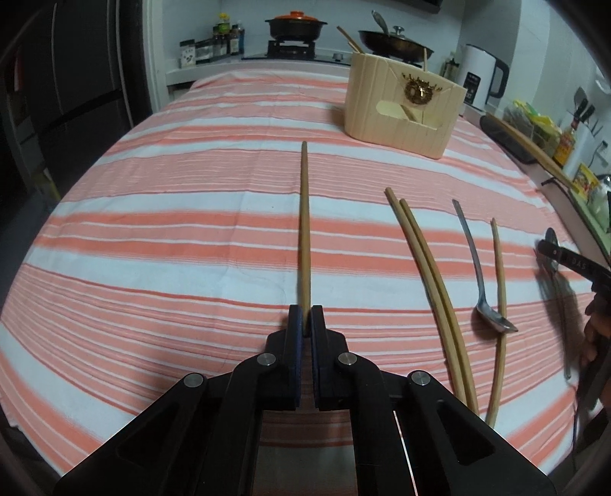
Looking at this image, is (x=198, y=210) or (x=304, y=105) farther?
(x=304, y=105)

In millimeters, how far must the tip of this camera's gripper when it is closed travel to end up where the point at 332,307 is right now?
21

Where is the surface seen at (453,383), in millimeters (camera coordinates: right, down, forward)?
(94, 82, 109)

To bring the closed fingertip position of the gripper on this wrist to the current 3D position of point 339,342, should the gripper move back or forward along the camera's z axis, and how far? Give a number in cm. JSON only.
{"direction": "back", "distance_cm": 4.0}

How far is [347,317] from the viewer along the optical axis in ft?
0.453

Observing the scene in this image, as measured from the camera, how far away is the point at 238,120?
0.317 m

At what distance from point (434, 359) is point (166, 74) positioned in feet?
3.126

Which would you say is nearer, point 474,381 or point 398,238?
point 474,381

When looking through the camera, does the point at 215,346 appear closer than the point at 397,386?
No

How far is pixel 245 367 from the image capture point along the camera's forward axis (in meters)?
0.070

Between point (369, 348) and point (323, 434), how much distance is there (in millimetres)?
56

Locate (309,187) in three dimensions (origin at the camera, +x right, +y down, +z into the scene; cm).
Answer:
(0.6, -6.1, 21.5)

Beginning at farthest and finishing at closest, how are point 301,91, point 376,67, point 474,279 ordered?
point 301,91, point 376,67, point 474,279

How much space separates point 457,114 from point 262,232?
312 millimetres

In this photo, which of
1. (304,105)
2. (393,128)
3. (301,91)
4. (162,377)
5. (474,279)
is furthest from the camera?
(301,91)

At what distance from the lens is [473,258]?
0.178 m

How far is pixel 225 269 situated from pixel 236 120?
10.91 inches

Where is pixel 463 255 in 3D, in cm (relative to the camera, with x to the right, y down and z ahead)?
(14.5, 0.3, 17.9)

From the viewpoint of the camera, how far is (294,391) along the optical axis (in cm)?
6.3

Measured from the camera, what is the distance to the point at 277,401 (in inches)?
2.42

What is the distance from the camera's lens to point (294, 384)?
0.066m

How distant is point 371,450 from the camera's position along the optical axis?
3.8 cm

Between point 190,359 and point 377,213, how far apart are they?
183 millimetres

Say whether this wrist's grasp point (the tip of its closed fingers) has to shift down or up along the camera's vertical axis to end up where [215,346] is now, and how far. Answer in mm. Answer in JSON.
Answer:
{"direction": "down", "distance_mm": 18}

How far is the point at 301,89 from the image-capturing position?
0.462m

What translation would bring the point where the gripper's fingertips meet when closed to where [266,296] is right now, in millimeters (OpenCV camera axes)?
(-23, -7, 13)

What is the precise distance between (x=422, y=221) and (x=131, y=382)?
0.261 m
